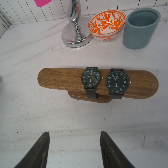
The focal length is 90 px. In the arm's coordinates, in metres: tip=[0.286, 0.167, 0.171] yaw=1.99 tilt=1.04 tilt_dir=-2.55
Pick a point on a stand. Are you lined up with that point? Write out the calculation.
Stand: pixel (64, 79)
Going straight down, the gripper lands at: (92, 142)
Offset right in the image: about -0.045 m
Offset up in the image: about 0.118 m
Image right, in the arm's axes = (cos(yaw), sin(yaw)) = (cos(1.99), sin(1.99)) = (-0.407, 0.913)
Image up, in the arm's axes = (-sin(yaw), cos(yaw)) = (-0.913, -0.407)
Move = offset right * image right + offset up * image up = -0.045 * (-0.407, 0.913) + 0.118 * (-0.913, -0.407) = (-0.089, -0.089) m
Goal = tip + move = (0.286, 0.167) + (-0.089, -0.089) = (0.197, 0.078) m
Length of the move = sqrt((-0.089)^2 + (-0.089)^2) = 0.126 m
Lined up (within 0.02 m)? 0.126 >= 0.02, so no
